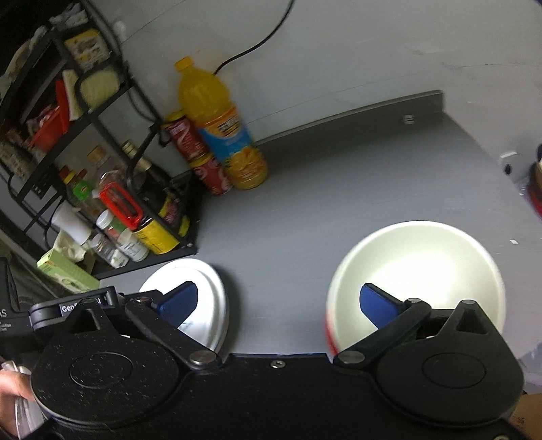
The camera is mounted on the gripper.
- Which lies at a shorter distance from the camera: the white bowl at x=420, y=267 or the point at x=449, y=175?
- It's the white bowl at x=420, y=267.
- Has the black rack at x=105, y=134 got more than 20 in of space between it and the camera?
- Nope.
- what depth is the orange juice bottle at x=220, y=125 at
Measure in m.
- It's roughly 0.376 m from the lens.
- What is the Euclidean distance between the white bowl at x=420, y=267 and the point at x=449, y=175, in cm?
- My estimate is 21.0 cm.
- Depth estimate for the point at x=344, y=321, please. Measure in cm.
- 20.4 cm from the camera.
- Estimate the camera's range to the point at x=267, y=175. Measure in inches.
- Roughly 19.5 in from the viewpoint.
